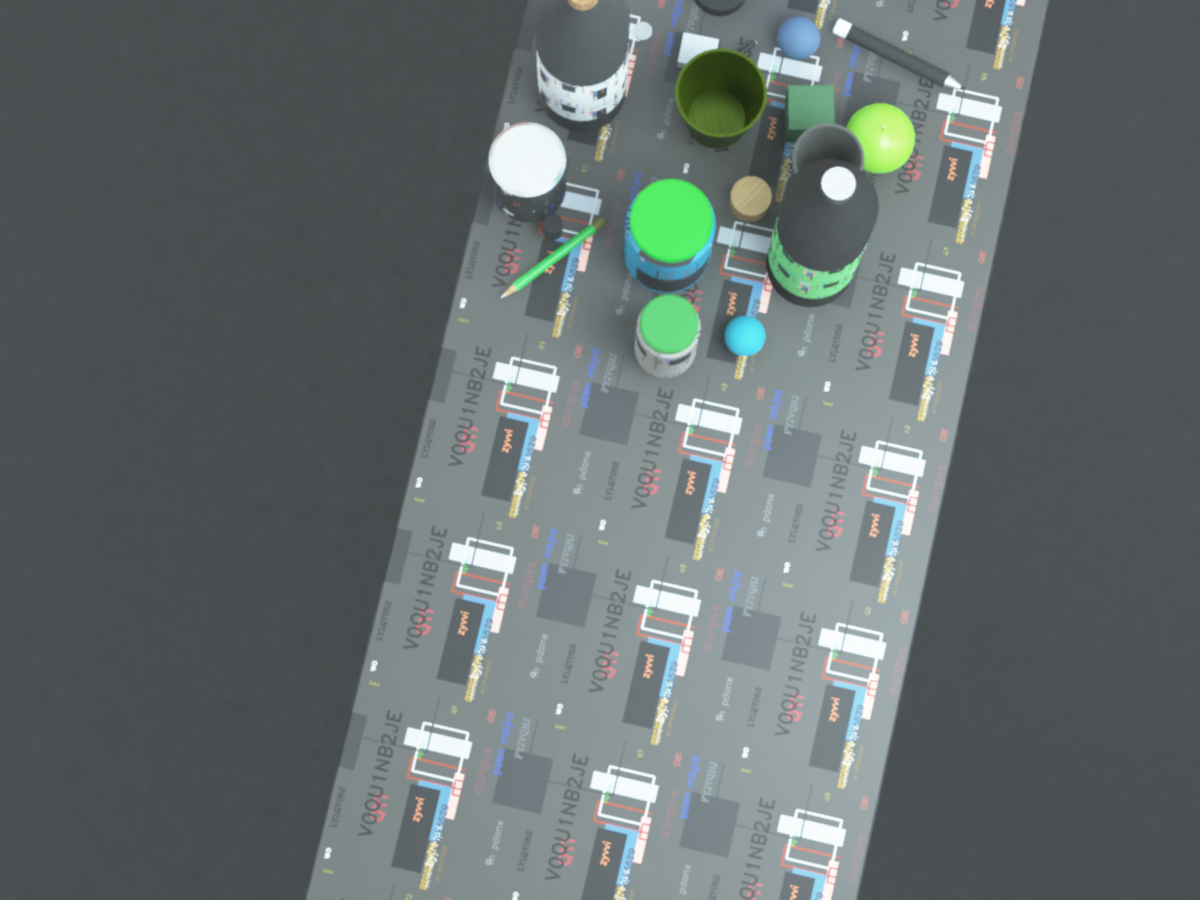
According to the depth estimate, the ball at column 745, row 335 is 2.77 metres from the camera.
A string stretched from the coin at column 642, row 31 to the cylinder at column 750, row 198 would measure 0.21 metres.
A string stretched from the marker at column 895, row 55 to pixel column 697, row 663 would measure 0.64 metres.
